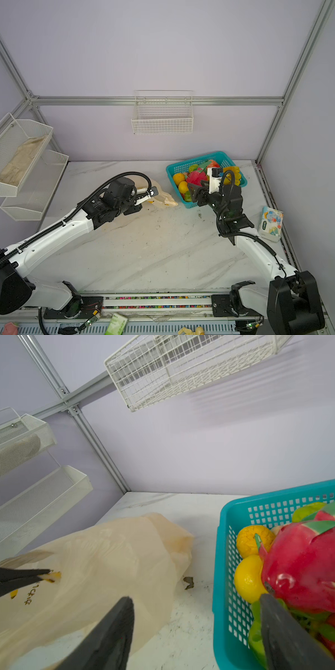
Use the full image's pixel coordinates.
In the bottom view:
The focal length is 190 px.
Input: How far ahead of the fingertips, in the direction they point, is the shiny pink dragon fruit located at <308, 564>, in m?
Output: The shiny pink dragon fruit located at <308, 564>: 0.076 m.
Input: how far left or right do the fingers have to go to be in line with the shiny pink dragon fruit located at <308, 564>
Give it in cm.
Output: It's 11.6 cm to the right.
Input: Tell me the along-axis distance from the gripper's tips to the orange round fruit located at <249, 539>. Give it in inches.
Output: 7.5 in more.
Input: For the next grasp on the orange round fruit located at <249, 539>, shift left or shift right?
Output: I'd say right.
